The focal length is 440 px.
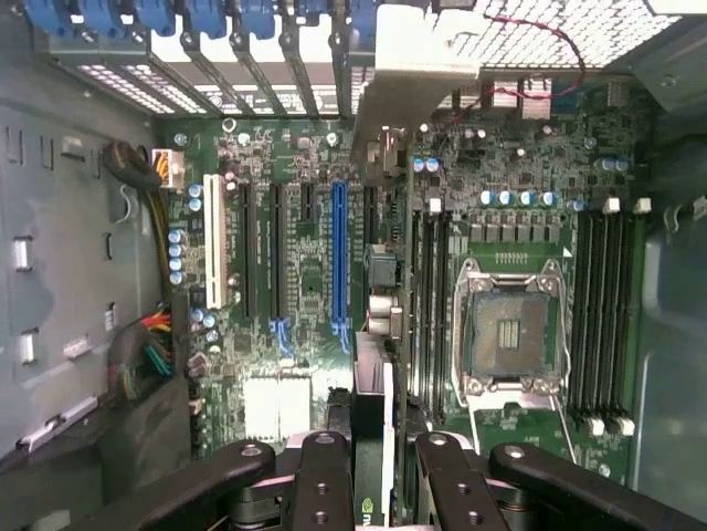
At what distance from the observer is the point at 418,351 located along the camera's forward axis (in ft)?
0.97

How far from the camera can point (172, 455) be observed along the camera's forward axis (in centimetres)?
25.9

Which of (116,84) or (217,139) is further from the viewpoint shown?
(217,139)

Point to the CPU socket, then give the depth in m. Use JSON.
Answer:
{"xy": [509, 331], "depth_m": 0.297}

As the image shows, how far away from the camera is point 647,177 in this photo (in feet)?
0.94

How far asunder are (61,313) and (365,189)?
183 millimetres

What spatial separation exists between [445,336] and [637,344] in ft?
0.44

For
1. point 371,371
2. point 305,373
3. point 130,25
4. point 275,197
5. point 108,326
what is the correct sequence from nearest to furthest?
1. point 371,371
2. point 130,25
3. point 108,326
4. point 275,197
5. point 305,373

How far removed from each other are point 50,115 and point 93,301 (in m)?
0.09

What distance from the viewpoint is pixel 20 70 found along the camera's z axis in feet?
0.57

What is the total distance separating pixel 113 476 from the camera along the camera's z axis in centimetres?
19.5

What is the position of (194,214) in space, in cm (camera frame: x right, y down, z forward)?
(-10.5, -3.8, 28.9)

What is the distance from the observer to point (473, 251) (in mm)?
293

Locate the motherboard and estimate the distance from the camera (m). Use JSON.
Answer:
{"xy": [299, 277], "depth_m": 0.295}

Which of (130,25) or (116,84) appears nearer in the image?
(130,25)

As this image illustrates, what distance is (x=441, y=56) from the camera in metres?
0.10

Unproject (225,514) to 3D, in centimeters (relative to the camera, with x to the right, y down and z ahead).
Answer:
(-2.7, 5.2, 9.1)

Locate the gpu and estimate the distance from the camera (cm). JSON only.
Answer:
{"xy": [373, 388], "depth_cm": 12.4}

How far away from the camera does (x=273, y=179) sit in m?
0.29

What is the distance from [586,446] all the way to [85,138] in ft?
1.20
